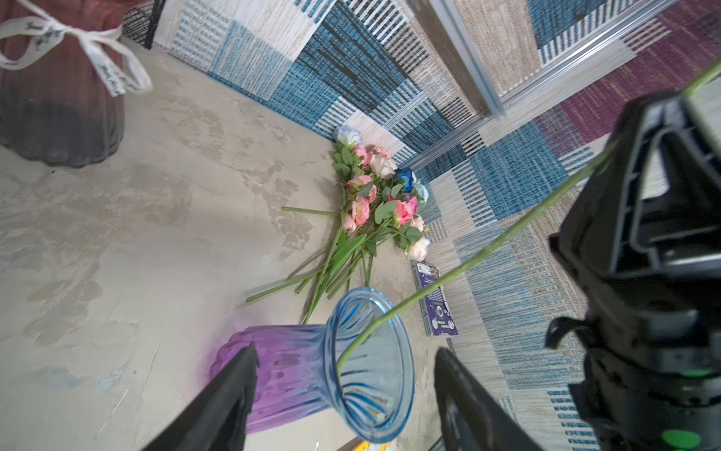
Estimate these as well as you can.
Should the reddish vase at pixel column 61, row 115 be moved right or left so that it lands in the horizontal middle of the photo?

right

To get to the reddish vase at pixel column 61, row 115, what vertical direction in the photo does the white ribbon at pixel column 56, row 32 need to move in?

down

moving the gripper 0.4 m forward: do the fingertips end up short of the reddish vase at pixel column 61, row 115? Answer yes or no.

no

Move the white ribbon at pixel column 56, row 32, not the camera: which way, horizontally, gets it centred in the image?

right

